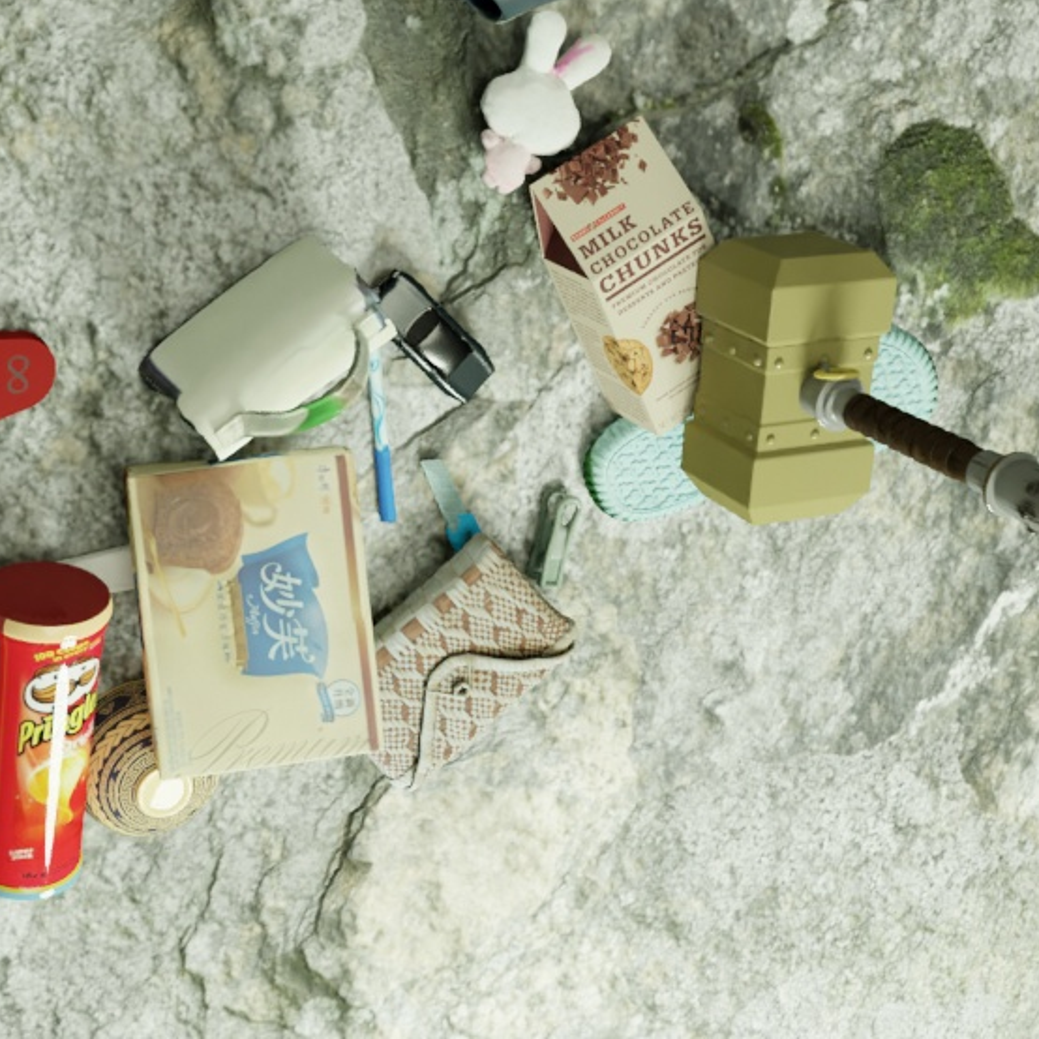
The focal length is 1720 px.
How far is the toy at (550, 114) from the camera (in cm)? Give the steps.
Edges: (592, 35), (500, 193)
Real size ≈ 12.5 cm
Apparent size = √((592 − 500)² + (193 − 35)²) = 183 px
Distance = focal length × real size / apparent size = 1720 × 12.5 / 183 = 117.5 cm
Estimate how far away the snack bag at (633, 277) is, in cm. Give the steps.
Edges: (561, 164), (680, 426)
Real size ≈ 20.5 cm
Apparent size = √((680 − 561)² + (426 − 164)²) = 288 px
Distance = focal length × real size / apparent size = 1720 × 20.5 / 288 = 122.4 cm
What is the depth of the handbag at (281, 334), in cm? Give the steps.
Edges: (186, 420), (361, 280)
Real size ≈ 14.2 cm
Apparent size = √((361 − 186)² + (420 − 280)²) = 224 px
Distance = focal length × real size / apparent size = 1720 × 14.2 / 224 = 109.0 cm
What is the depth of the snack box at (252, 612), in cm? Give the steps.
Edges: (241, 458), (275, 767)
Real size ≈ 20.8 cm
Apparent size = √((275 − 241)² + (767 − 458)²) = 311 px
Distance = focal length × real size / apparent size = 1720 × 20.8 / 311 = 115.0 cm
